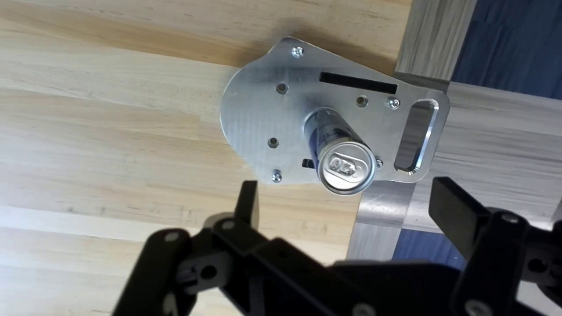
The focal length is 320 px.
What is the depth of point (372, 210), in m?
1.30
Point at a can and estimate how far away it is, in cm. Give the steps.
Location: (347, 169)
Edges: (316, 170), (357, 134)
Size in the image = sqrt((357 - 316)**2 + (170 - 134)**2) = 55 px
True size ~ 4.8 cm
Distance from the camera = focal length * true size / size in the image = 320 * 4.8 / 55 = 27.9 cm
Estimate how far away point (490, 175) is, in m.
1.28
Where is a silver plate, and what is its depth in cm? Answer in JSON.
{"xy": [258, 105], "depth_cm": 39.6}
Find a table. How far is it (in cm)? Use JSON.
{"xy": [101, 158], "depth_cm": 42.5}
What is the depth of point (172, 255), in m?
0.10
